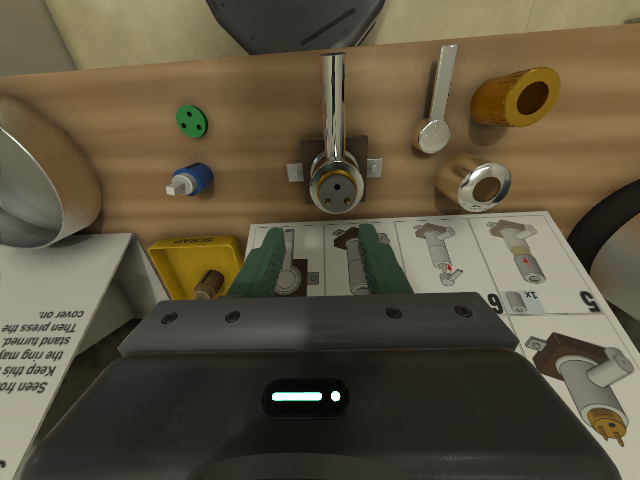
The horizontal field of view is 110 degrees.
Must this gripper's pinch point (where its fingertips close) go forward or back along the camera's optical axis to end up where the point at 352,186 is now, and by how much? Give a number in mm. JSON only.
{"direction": "forward", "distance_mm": 38}

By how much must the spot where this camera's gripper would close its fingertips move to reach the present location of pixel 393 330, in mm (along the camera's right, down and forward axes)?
(20, 27, -101)

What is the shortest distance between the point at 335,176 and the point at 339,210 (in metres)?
0.032

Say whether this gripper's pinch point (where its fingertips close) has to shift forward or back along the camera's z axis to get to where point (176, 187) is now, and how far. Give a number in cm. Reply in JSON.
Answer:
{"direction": "forward", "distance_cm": 8.4}

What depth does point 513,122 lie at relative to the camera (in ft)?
0.699

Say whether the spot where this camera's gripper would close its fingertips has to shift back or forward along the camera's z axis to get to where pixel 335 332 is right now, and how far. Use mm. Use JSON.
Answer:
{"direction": "back", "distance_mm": 100}

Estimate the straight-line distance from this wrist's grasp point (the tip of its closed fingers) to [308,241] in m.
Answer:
0.150

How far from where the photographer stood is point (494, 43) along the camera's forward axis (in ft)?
0.754

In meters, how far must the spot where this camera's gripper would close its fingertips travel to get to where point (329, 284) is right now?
0.130

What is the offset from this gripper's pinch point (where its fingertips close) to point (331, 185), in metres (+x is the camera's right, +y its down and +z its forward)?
(0.009, -0.047, 0.038)

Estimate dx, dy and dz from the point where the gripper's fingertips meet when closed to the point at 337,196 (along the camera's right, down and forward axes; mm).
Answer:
(15, -38, 43)

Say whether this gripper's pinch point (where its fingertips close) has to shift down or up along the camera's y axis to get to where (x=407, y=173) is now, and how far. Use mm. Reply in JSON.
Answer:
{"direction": "up", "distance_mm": 86}

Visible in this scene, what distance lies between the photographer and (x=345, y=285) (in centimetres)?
27.8

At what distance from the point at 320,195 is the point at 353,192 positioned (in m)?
0.030

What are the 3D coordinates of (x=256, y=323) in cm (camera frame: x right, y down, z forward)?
(-1.9, 2.5, 6.8)

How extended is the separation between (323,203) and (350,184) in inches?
1.19

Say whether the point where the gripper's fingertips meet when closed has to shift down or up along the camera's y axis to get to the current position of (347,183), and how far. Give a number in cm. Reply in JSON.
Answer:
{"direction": "up", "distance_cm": 4.9}

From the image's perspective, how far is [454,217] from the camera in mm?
316

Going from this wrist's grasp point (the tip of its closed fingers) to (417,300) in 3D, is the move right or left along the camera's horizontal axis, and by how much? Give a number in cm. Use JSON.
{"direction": "right", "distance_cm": 3.1}

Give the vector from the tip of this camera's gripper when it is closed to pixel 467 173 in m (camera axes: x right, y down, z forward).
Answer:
(0.154, -0.068, 0.072)
